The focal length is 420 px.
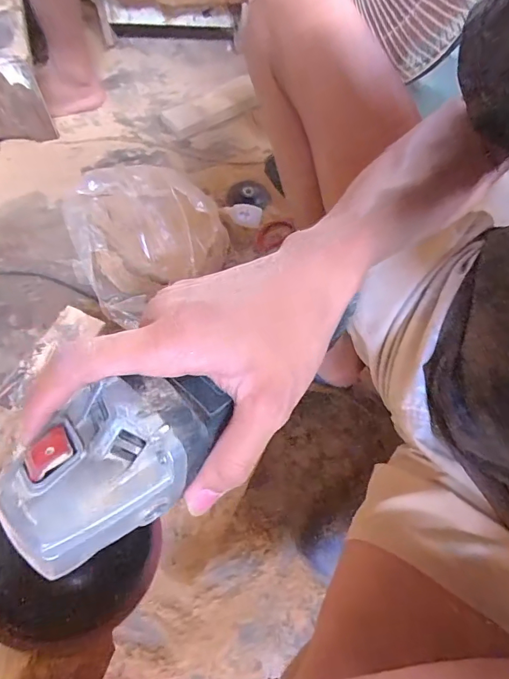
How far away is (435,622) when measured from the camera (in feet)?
0.988

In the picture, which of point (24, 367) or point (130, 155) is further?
point (130, 155)

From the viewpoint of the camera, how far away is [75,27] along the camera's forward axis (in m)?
0.940

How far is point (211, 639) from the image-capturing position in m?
0.582

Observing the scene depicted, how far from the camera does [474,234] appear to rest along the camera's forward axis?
1.488 feet

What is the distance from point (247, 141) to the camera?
949mm

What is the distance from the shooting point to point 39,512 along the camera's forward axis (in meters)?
0.174

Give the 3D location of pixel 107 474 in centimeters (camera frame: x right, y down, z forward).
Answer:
(-6.5, 5.9, 18.4)

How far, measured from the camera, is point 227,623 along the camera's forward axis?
1.937ft

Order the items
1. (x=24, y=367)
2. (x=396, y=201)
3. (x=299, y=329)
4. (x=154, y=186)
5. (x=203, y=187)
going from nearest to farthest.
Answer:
(x=299, y=329) < (x=396, y=201) < (x=24, y=367) < (x=154, y=186) < (x=203, y=187)

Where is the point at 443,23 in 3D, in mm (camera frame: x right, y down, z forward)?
(237, -397, 530)

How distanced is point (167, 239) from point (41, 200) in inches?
12.42

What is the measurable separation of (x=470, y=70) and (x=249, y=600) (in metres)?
0.655

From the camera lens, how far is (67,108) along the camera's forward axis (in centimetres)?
94.0

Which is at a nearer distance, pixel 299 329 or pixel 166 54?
pixel 299 329

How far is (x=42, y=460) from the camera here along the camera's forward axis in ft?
0.588

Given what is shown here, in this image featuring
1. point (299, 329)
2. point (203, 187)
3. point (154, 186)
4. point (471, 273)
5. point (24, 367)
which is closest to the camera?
point (299, 329)

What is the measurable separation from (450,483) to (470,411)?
0.223 feet

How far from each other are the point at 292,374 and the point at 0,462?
0.444 metres

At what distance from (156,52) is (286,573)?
3.876 feet

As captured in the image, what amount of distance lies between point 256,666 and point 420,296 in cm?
53.6

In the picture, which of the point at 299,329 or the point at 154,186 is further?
the point at 154,186

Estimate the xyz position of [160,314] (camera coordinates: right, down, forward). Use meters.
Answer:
(-0.046, -0.013, 0.205)
